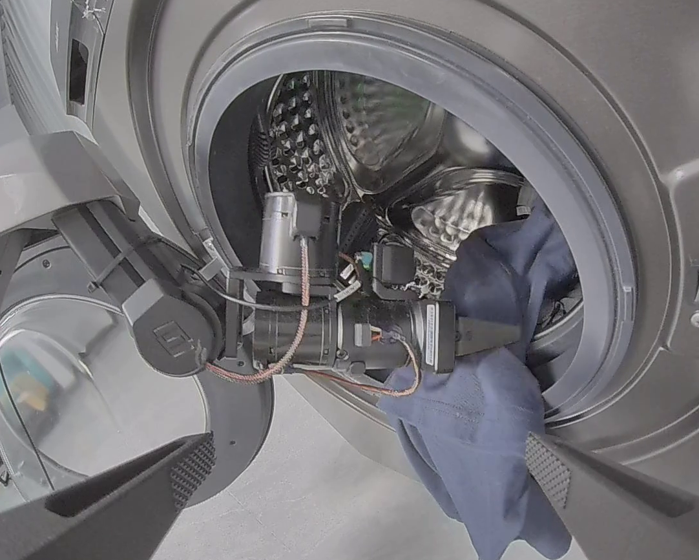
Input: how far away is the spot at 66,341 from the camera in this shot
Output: Looks like 31.0 cm.
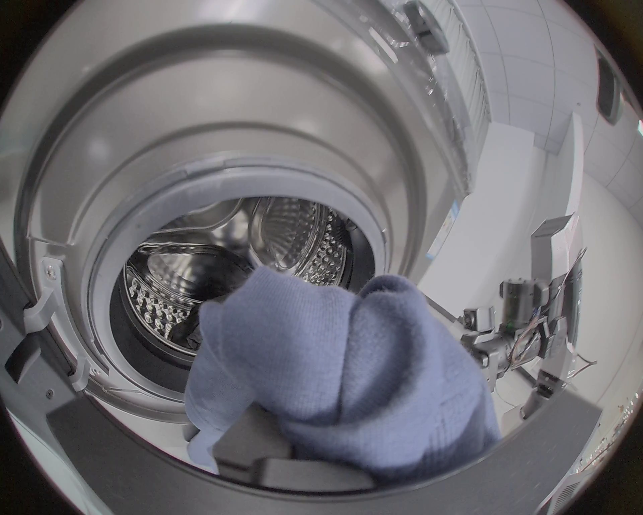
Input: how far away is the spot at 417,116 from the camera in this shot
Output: Looks like 10.7 cm.
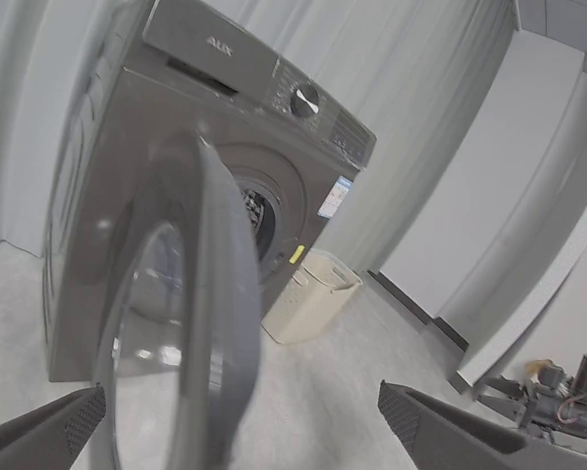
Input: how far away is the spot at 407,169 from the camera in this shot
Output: Looks like 210.4 cm.
